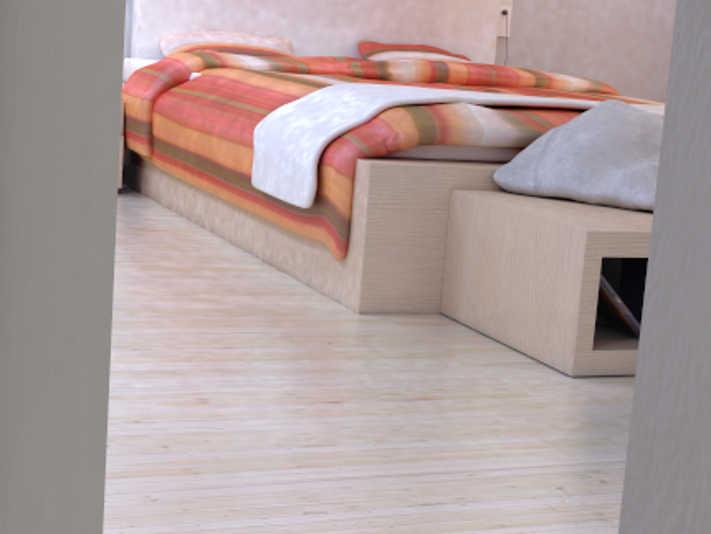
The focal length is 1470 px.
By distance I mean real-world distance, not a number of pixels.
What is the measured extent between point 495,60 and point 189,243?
289cm

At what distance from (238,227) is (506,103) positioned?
38.1 inches

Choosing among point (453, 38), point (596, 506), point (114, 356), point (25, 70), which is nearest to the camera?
point (25, 70)

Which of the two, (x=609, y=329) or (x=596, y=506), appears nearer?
(x=596, y=506)

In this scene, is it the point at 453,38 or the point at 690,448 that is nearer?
the point at 690,448

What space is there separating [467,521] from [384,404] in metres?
0.63

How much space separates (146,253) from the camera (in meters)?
4.11

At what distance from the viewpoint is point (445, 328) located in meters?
3.39

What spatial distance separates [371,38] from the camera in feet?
21.3

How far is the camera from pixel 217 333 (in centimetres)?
316

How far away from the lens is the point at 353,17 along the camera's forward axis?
6444mm

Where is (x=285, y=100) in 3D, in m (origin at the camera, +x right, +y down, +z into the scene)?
(-0.19, -0.47, 4.19)

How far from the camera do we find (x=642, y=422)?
92cm

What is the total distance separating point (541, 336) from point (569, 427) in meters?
0.52

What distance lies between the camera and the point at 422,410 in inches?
104

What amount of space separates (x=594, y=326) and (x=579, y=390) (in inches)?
6.7

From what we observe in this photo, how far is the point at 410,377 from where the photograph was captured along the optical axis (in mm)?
2879

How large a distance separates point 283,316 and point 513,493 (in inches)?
50.7

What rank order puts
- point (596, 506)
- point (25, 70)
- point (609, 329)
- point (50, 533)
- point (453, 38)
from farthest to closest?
point (453, 38)
point (609, 329)
point (596, 506)
point (25, 70)
point (50, 533)

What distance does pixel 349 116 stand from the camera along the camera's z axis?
12.1 ft

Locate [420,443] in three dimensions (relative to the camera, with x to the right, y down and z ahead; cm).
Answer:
(11, 29, 242)

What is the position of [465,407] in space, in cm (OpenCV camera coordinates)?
(20, 26, 268)

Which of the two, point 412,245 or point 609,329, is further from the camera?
point 412,245
